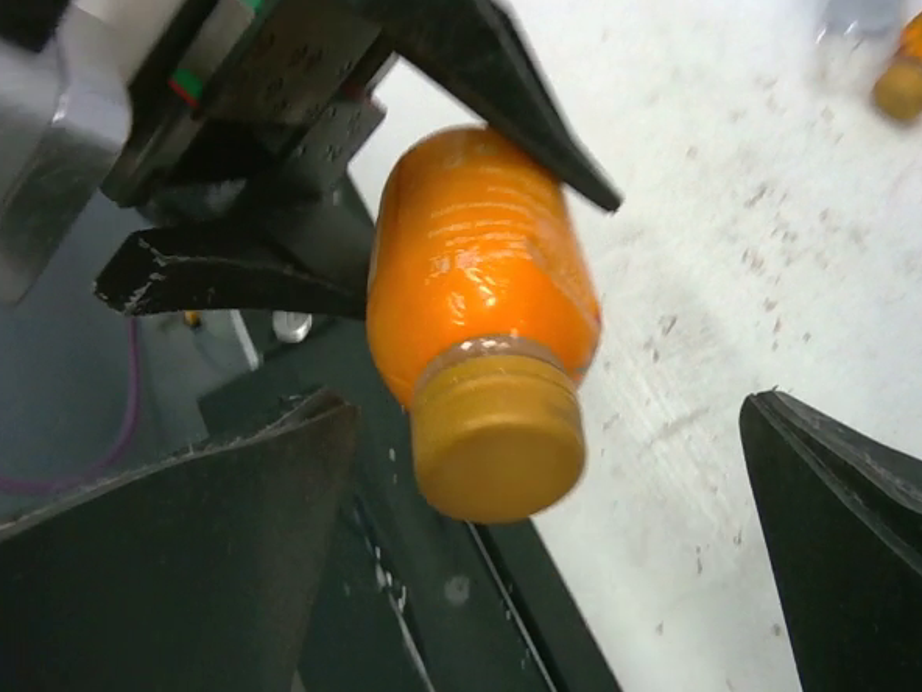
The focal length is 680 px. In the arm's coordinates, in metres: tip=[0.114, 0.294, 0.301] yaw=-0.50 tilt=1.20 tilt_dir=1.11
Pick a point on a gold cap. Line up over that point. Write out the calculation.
Gold cap: pixel (497, 412)
Going straight down, the gripper lands at: (545, 399)
Offset right in the image ≈ -0.005 m
Offset up in the image ≈ -0.007 m
Image right, in the arm's axes = (cos(yaw), sin(yaw)) = (cos(-0.50), sin(-0.50)) = (0.878, -0.479)
Image up, in the arm's axes = (-sin(yaw), cos(yaw)) = (0.479, 0.878)
Move = offset right × image right + offset up × image up = -0.005 × (0.878, -0.479) + (-0.007) × (0.479, 0.878) = (-0.008, -0.004) m
Target = tip + move = (0.114, 0.294) + (-0.008, -0.004) = (0.106, 0.290) m
Distance to move = √((-0.008)² + (-0.004)²) = 0.009 m
Lined up before moving (within 0.02 m)? 0.009 < 0.02, so yes
